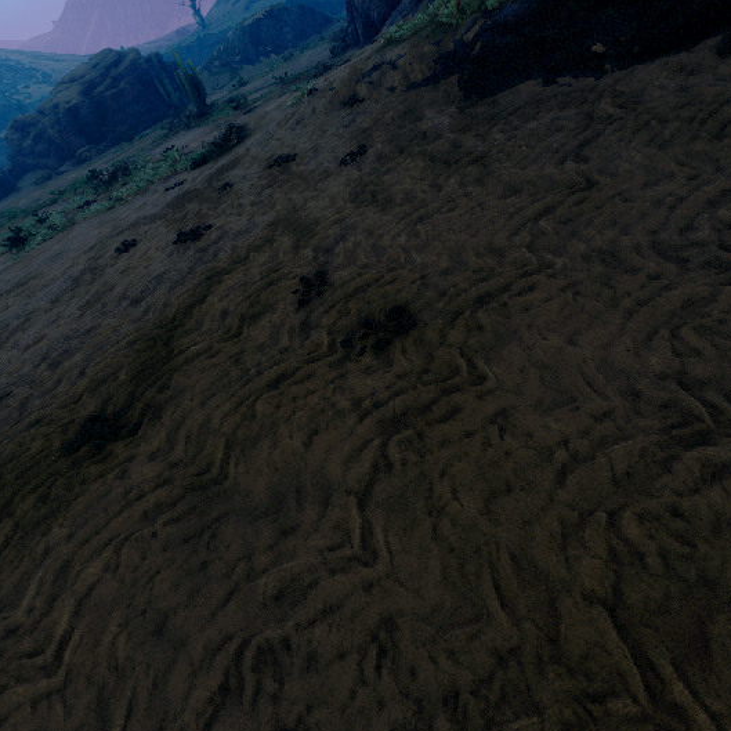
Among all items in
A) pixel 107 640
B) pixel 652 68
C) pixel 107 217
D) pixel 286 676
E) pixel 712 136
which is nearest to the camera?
pixel 286 676

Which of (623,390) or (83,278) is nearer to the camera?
(623,390)

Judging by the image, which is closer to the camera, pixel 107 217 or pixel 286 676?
pixel 286 676

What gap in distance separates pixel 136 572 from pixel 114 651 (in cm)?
49

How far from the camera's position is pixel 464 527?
2298mm

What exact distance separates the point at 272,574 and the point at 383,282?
2968 mm

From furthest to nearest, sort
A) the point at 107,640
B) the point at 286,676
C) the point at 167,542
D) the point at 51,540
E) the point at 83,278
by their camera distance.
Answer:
1. the point at 83,278
2. the point at 51,540
3. the point at 167,542
4. the point at 107,640
5. the point at 286,676

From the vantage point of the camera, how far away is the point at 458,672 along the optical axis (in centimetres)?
182

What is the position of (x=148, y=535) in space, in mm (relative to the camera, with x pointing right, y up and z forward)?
(-1512, -1193, 3060)

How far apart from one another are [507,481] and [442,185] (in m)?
4.47

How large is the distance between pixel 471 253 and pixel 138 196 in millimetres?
12593

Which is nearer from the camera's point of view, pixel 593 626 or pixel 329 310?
pixel 593 626

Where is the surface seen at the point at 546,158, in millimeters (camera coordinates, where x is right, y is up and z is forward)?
(2119, 2406, 5248)

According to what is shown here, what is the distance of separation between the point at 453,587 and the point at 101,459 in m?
3.39

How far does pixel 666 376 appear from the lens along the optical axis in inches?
101

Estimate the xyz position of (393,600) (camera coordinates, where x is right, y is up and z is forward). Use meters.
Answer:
(0.14, -1.18, 2.15)

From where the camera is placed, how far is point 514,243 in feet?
13.8

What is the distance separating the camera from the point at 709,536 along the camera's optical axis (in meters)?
1.88

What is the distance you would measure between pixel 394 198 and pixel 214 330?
9.69 feet

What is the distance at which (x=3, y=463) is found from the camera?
4.58 meters

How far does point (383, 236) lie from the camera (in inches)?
210

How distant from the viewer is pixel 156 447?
12.6ft

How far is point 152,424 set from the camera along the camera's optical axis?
4.10m
